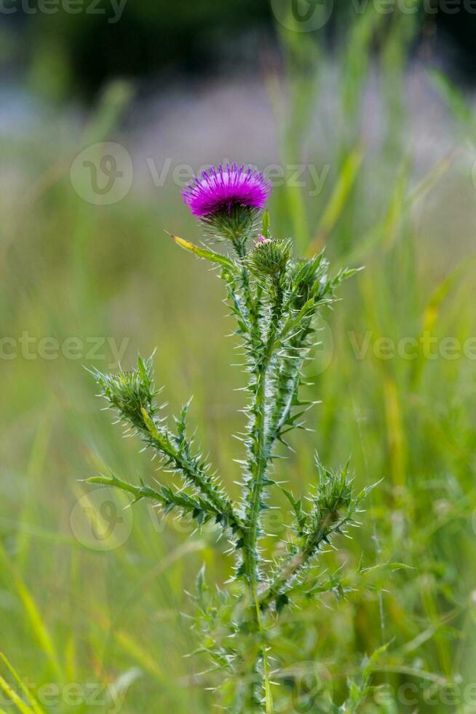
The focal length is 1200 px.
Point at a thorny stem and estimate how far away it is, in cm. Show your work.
Location: (257, 446)
Edges: (242, 245), (268, 712)
Size in pixels = √((268 - 242)² + (712 - 245)²) = 468 px
Physical size ≈ 16.2 cm
Distance from the camera = focal length × physical size / size in pixels = 1200 × 16.2 / 468 = 41.5 cm
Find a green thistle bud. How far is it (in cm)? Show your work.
Location: (270, 256)
Edges: (250, 269), (292, 242)
Size in pixels = √((292 - 250)² + (269 - 242)²) = 50 px
Physical size ≈ 1.7 cm
Distance from the camera = focal length × physical size / size in pixels = 1200 × 1.7 / 50 = 40.8 cm
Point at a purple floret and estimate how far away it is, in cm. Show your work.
Location: (226, 189)
Edges: (183, 196), (269, 183)
Size in pixels = √((269 - 183)² + (196 - 183)²) = 87 px
Physical size ≈ 3.1 cm
Distance from the camera = focal length × physical size / size in pixels = 1200 × 3.1 / 87 = 42.8 cm
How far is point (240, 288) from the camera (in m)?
0.423
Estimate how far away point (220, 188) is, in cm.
43.4
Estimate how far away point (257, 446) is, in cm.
42.1
